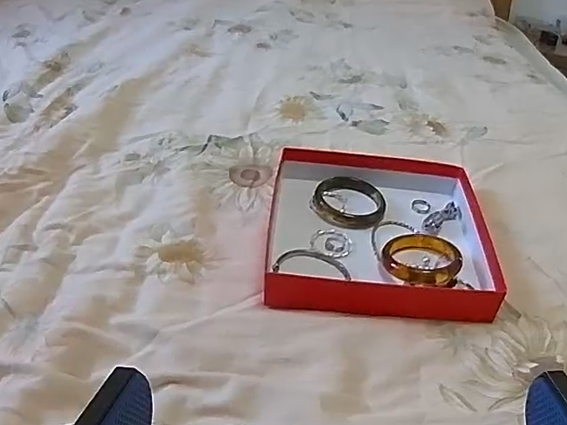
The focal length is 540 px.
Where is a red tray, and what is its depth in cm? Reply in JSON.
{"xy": [383, 305], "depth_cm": 44.4}
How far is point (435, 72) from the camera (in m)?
1.01
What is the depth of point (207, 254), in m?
0.50
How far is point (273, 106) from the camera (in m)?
0.78
